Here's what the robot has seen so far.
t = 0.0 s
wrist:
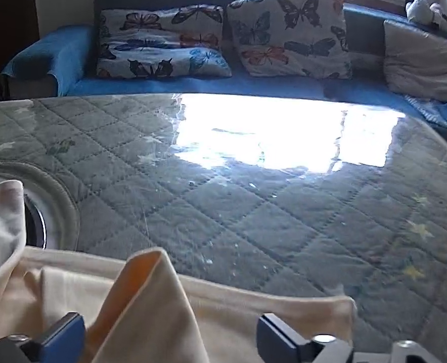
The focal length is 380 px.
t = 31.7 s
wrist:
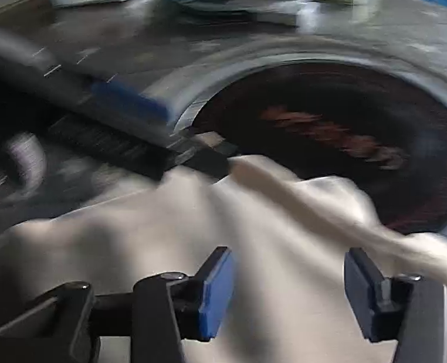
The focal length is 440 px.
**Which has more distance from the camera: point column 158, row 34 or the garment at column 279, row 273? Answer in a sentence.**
Of the garment at column 279, row 273 and point column 158, row 34, the one with the larger depth is point column 158, row 34.

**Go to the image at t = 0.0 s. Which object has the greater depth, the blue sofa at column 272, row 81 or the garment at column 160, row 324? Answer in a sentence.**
Checking the blue sofa at column 272, row 81 against the garment at column 160, row 324, the farther from the camera turns out to be the blue sofa.

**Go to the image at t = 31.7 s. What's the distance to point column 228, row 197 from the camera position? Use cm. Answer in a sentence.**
Point column 228, row 197 appears at a camera distance of 25.5 cm.

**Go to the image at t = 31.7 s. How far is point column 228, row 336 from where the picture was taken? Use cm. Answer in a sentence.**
The distance from the camera to point column 228, row 336 is 19.3 cm.

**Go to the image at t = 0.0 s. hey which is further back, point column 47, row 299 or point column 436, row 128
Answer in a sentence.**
As for point column 47, row 299 and point column 436, row 128, the farther away is point column 436, row 128.

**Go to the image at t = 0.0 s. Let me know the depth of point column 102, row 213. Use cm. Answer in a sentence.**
Point column 102, row 213 lies at roughly 30.0 cm from the camera.

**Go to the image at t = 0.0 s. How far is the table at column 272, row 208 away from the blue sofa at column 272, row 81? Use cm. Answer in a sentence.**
The blue sofa at column 272, row 81 lies at a distance from the table at column 272, row 208 of about 145.0 cm.

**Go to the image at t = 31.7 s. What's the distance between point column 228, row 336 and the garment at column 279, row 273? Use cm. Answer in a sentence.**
Point column 228, row 336 and the garment at column 279, row 273 sit about 4.2 cm from each other.

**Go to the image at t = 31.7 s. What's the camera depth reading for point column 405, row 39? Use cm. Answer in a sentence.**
The distance from the camera to point column 405, row 39 comes out to 43.3 cm.

